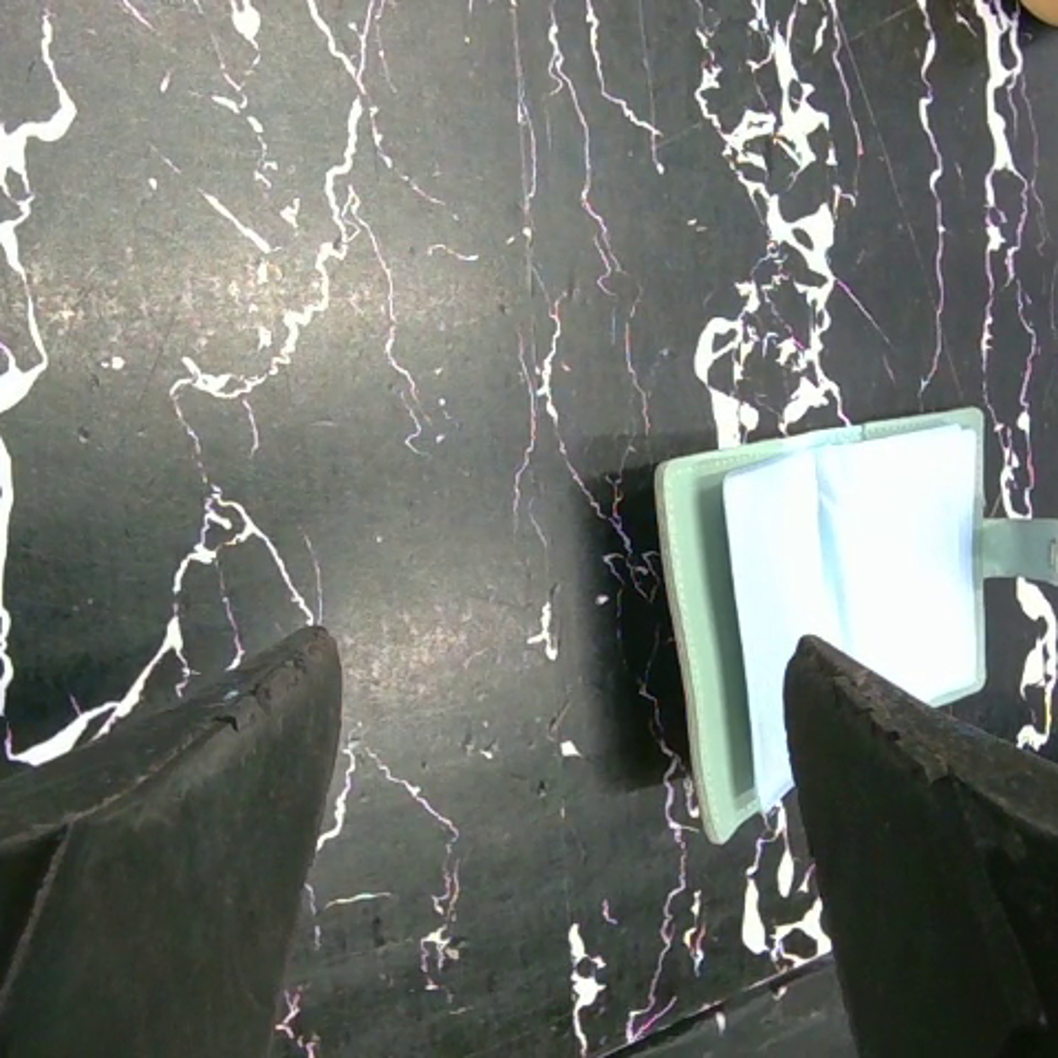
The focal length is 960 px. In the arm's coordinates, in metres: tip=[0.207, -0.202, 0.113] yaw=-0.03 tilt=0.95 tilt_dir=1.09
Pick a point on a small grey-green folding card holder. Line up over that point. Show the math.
Small grey-green folding card holder: at (1015, 545)
Spot straight below the gripper: (355, 590)
Offset right in the image: about 0.235 m
Offset up in the image: about 0.005 m
Image right, in the arm's axes = (cos(yaw), sin(yaw)) = (cos(-0.03), sin(-0.03)) = (1.000, -0.030)
Image up, in the arm's axes = (-sin(yaw), cos(yaw)) = (0.030, 1.000)
Move = offset right * image right + offset up * image up = 0.235 * (1.000, -0.030) + 0.005 * (0.030, 1.000) = (0.235, -0.002) m
Goal = tip + move = (0.207, -0.202) + (0.235, -0.002) = (0.442, -0.204) m
Distance to move = sqrt(0.235^2 + (-0.002)^2) = 0.235 m
Lined up before the move (within 0.02 m)? 0.235 >= 0.02, so no
